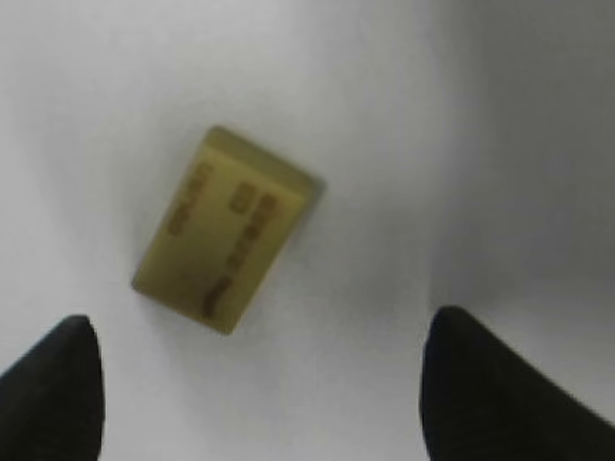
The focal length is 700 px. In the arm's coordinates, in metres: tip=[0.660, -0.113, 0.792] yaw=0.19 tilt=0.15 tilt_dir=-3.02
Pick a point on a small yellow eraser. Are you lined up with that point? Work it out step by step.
Small yellow eraser: at (227, 226)
Where the gripper would land: (270, 339)
Error right in the picture ~ -0.008 m
Error up in the picture ~ 0.024 m
Picture right, in the arm's axes = (cos(yaw), sin(yaw)) = (cos(0.19), sin(0.19)) = (0.982, 0.189)
Picture up, in the arm's axes = (-sin(yaw), cos(yaw)) = (-0.189, 0.982)
Move = error right * picture right + error up * picture up = -0.008 * (0.982, 0.189) + 0.024 * (-0.189, 0.982) = (-0.012, 0.022) m
New position = tip + move = (0.660, -0.113) + (-0.012, 0.022) = (0.648, -0.091) m
Distance to move = sqrt((-0.012)**2 + 0.022**2) = 0.025 m
Lined up (within 0.02 m)? 0.025 >= 0.02, so no
